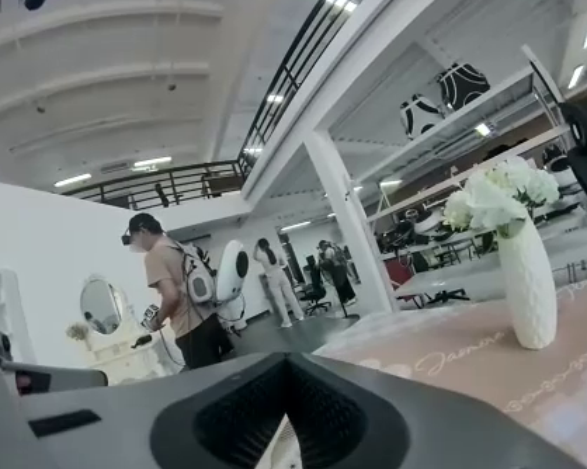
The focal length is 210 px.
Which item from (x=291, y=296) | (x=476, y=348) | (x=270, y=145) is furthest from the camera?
(x=291, y=296)

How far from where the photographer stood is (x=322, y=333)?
2620 mm

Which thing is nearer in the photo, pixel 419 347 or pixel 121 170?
pixel 419 347

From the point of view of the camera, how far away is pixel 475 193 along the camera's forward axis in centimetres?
21.0

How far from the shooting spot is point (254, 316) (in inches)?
199.48

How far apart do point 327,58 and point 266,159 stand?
1.81 metres

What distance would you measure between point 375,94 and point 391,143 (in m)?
1.95

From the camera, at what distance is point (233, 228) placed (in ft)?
17.27

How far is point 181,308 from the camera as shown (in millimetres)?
1136

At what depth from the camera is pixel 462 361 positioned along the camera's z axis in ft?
0.84

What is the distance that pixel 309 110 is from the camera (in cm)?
231.5

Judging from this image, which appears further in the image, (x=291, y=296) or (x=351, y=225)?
(x=291, y=296)

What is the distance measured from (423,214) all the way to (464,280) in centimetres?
69.8

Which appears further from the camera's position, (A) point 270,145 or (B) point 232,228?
(B) point 232,228

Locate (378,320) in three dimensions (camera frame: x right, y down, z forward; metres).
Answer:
(0.262, 0.262, 0.592)

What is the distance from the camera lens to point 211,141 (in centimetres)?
618.3

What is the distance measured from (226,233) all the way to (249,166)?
172.7cm

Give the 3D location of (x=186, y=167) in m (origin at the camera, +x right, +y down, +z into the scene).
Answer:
(-2.368, -1.507, 4.326)

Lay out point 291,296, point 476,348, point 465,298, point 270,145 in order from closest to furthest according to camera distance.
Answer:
1. point 476,348
2. point 465,298
3. point 270,145
4. point 291,296

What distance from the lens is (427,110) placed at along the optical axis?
58.10 inches

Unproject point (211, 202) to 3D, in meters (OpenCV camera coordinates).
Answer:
(-1.694, -0.667, 4.207)

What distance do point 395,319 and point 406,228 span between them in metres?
1.64

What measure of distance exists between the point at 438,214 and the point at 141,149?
27.332 ft
